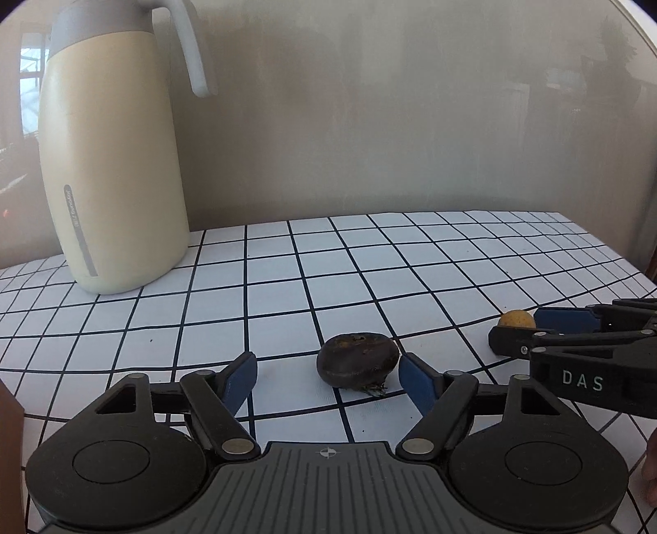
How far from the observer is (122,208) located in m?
0.191

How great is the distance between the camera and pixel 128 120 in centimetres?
16.6

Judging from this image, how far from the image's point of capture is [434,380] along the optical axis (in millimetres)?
104

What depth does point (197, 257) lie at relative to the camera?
27.3cm

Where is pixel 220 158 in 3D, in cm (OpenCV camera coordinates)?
(-12.1, -14.1, 31.1)

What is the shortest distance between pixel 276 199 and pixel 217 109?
129mm

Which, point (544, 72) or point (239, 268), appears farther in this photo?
point (544, 72)

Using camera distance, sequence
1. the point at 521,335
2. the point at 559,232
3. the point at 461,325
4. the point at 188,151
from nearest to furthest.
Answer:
1. the point at 521,335
2. the point at 461,325
3. the point at 188,151
4. the point at 559,232

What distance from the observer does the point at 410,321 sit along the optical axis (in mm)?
208

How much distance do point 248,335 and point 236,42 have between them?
0.298 metres

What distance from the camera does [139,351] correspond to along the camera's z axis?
6.87 inches

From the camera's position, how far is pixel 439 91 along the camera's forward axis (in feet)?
1.026

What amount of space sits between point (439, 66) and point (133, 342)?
1.408 feet

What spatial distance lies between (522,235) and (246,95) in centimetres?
37.0

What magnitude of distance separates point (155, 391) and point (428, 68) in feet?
1.330

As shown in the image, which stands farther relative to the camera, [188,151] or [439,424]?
[188,151]

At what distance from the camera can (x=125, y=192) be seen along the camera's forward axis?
0.188 meters

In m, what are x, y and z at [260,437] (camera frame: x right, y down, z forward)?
(-0.033, 0.075, 0.135)

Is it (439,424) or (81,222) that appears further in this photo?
(81,222)

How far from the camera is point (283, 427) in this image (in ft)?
0.463

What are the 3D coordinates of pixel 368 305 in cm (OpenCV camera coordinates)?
(2.9, 1.6, 22.2)

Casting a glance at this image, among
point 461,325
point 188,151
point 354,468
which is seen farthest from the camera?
point 188,151

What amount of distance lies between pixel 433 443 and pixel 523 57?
509 millimetres
